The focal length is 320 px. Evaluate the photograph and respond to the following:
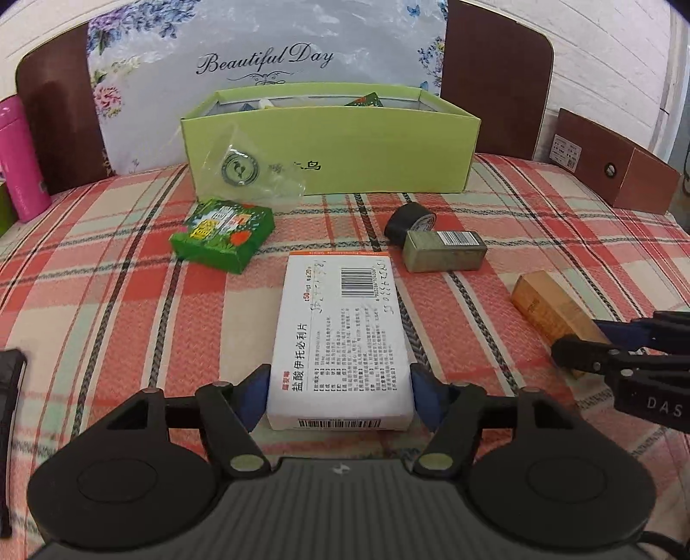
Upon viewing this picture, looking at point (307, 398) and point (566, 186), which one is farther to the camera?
point (566, 186)

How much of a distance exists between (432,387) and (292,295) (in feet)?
0.28

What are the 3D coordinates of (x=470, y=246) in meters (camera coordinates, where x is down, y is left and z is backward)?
(-0.033, -0.094, -0.217)

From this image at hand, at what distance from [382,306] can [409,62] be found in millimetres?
361

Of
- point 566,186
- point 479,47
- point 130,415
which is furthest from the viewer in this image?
point 566,186

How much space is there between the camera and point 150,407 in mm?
76

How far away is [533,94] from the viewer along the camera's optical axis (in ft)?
1.22

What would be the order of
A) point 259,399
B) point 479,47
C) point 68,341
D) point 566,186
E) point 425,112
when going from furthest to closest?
1. point 566,186
2. point 479,47
3. point 425,112
4. point 68,341
5. point 259,399

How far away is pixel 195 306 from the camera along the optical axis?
19.3 centimetres

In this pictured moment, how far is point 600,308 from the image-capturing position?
210 millimetres

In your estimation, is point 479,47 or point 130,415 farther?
point 479,47

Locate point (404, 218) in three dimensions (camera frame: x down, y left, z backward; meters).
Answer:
(-0.054, -0.048, -0.230)

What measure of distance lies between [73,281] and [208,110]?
219 mm

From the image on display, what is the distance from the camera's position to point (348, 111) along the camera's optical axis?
23.5cm

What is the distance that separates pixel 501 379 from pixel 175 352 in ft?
0.62

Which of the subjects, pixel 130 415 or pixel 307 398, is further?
pixel 307 398

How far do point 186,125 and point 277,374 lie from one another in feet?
0.72

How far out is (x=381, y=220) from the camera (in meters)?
0.27

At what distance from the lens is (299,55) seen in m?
0.31

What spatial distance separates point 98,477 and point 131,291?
0.618ft

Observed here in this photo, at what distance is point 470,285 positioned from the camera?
0.713 feet

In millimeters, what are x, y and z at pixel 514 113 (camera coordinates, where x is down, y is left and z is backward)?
(-284, -277, -396)

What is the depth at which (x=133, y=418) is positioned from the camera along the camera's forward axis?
73mm
